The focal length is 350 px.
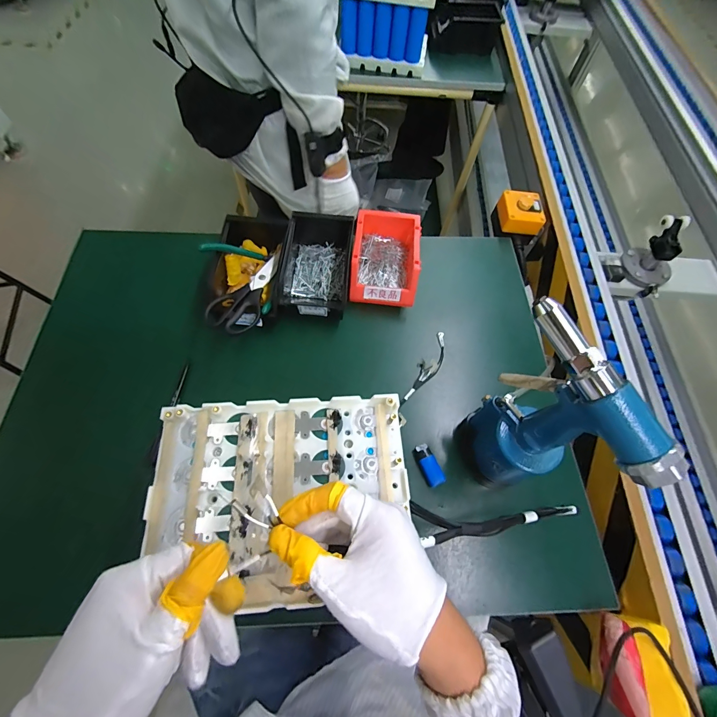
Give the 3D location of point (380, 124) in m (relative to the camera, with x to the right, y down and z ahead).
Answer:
(0.131, -1.407, 2.106)

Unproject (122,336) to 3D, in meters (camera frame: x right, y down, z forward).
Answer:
(-0.388, -0.036, 0.576)

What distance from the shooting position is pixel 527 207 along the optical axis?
68.6 centimetres

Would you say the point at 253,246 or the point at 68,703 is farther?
the point at 253,246

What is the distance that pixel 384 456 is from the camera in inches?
13.50

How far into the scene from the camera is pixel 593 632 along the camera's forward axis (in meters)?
0.43

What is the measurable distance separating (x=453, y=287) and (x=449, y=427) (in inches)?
10.28

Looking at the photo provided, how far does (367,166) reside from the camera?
58.36 inches

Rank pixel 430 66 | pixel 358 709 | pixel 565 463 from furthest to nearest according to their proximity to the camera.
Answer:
pixel 430 66 > pixel 565 463 > pixel 358 709

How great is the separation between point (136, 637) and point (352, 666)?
0.30 meters

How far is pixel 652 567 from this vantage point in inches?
16.49

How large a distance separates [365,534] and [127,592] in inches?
5.66

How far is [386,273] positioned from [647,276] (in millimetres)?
640

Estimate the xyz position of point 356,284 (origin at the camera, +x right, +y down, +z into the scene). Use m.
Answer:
(-0.003, -0.120, 0.568)

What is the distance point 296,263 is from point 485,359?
0.36 meters

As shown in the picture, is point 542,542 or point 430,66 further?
point 430,66

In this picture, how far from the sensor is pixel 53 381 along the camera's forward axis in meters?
0.52

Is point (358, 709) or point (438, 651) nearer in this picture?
point (438, 651)

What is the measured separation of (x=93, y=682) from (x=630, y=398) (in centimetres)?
38.8

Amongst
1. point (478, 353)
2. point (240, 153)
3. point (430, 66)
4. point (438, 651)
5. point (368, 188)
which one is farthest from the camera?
point (368, 188)

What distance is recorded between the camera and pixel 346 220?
1.982 feet

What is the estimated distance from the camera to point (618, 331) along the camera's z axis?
1124mm

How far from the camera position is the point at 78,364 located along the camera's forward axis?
0.55 meters
